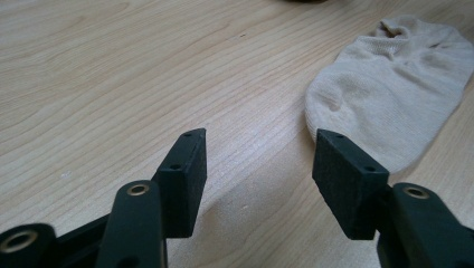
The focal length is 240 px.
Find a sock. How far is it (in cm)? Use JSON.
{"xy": [384, 96], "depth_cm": 15.7}
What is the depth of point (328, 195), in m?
0.09
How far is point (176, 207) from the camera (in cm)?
7.3
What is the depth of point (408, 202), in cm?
5.9
